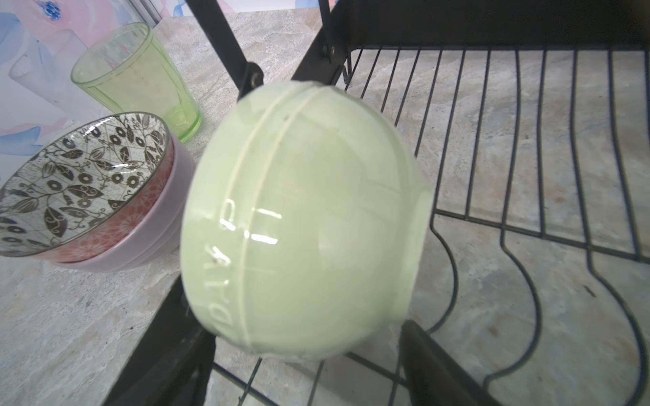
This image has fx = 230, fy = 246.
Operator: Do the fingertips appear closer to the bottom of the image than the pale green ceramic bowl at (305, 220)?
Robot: yes
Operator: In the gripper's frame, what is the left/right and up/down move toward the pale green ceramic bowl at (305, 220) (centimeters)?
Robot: right by 0.0 centimetres, up by 5.7 centimetres
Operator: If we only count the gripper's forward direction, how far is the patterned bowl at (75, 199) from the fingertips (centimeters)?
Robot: 10.8 centimetres
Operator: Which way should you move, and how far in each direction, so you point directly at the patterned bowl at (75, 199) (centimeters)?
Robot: left by 18.7 centimetres, up by 0.7 centimetres
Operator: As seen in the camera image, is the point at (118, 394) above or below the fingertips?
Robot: below
